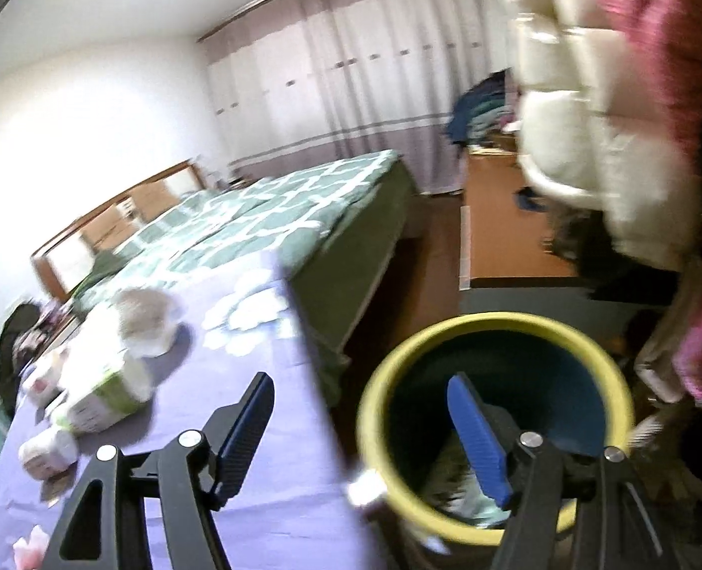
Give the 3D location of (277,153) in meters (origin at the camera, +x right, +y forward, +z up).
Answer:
(-0.803, 3.064, 1.432)

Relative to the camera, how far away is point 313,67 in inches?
96.79

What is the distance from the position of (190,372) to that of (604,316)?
0.711 metres

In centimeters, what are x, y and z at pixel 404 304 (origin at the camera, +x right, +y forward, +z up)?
(27.1, 155.3, -9.9)

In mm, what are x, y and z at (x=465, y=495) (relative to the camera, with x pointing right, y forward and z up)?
(126, 267, -232)

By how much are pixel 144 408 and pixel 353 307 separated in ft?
2.968

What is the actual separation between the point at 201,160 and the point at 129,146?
91.1 centimetres

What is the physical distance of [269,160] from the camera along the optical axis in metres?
3.122

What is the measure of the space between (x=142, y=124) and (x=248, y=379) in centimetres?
315.0

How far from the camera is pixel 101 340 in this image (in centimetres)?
30.0

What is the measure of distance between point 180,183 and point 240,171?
877 millimetres

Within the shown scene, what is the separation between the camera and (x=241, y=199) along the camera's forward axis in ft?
6.333

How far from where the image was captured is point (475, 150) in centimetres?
158.6

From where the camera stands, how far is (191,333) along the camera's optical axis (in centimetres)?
32.6

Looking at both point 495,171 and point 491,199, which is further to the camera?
point 495,171

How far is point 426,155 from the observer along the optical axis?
2.573m

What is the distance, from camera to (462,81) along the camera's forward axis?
2.199 m

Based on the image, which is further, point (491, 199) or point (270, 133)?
point (270, 133)

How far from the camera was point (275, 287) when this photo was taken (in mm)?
346

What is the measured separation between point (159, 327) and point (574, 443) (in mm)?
454

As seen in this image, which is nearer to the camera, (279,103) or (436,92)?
(436,92)

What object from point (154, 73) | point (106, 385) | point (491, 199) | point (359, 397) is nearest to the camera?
point (106, 385)

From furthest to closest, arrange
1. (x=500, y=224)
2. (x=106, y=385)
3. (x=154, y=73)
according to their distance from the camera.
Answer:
(x=154, y=73)
(x=500, y=224)
(x=106, y=385)
